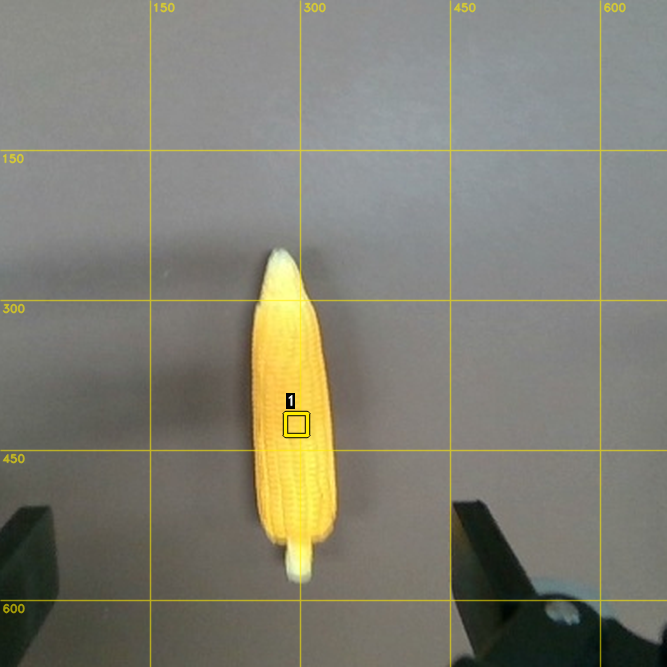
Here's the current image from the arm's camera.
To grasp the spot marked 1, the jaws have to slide right.
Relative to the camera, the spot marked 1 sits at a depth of 15 inches.
